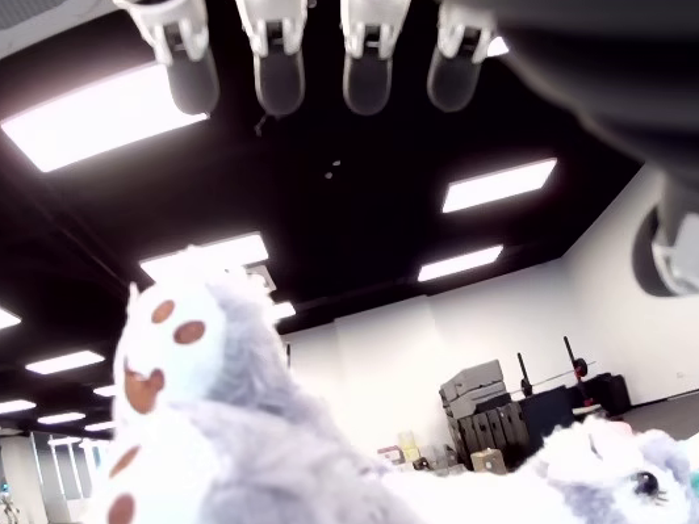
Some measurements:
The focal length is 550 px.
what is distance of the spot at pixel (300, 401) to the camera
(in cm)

The spot at pixel (300, 401) sits about 14.6 cm away.

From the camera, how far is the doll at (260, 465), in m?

The camera is 0.072 m from the doll at (260, 465).

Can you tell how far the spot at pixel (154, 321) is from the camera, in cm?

Around 13.6 cm.

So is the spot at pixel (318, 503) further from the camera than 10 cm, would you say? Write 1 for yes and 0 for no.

0

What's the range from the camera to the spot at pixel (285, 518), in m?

0.070 m from the camera.

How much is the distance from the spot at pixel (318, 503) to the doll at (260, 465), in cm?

1.3 cm or so.

